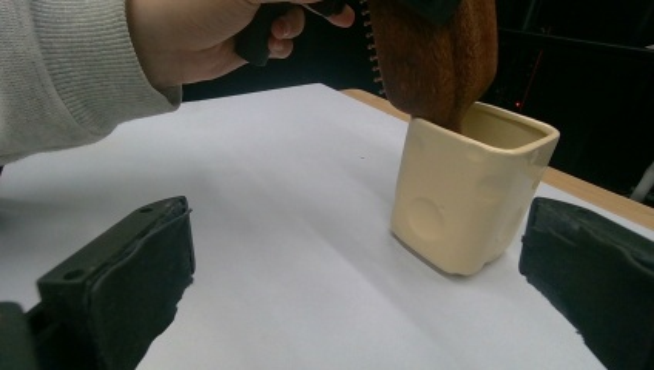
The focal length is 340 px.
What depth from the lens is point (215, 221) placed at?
297 mm

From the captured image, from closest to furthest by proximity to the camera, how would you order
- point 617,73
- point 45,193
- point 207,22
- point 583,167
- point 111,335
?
point 111,335, point 207,22, point 45,193, point 617,73, point 583,167

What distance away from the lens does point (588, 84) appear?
1.409 meters

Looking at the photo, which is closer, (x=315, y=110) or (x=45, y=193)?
(x=45, y=193)

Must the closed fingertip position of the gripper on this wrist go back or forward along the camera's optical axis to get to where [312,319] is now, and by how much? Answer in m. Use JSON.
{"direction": "forward", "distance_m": 0.105}

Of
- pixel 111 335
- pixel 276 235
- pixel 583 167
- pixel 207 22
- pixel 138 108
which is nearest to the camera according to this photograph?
pixel 111 335

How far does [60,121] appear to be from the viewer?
0.702 feet

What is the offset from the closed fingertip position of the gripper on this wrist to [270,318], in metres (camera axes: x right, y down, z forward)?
(-0.045, 0.080, 0.104)

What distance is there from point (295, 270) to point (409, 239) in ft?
0.309

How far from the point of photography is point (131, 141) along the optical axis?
417 mm

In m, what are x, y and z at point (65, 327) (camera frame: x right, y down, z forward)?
(-0.042, 0.023, 0.054)

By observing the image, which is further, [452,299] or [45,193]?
[45,193]

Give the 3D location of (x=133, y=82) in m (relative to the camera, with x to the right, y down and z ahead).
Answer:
(-0.123, -0.065, 0.212)

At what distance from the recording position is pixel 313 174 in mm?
377

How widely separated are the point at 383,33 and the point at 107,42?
0.167 m

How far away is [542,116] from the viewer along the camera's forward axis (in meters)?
1.658

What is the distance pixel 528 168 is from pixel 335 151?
24.7 cm

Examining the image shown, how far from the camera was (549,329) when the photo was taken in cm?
22.0

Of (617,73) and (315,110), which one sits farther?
(617,73)

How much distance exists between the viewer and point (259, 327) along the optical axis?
0.211 metres

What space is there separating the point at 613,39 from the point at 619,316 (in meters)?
1.705

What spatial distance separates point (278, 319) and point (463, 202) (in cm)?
14.2

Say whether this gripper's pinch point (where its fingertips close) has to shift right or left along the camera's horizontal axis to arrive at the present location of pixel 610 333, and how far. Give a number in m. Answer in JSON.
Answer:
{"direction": "right", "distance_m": 0.047}

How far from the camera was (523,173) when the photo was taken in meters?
0.212

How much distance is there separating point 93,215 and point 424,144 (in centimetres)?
28.6

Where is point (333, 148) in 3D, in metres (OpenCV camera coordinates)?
(0.010, -0.047, 0.436)

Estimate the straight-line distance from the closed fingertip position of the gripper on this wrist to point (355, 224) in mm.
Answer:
196
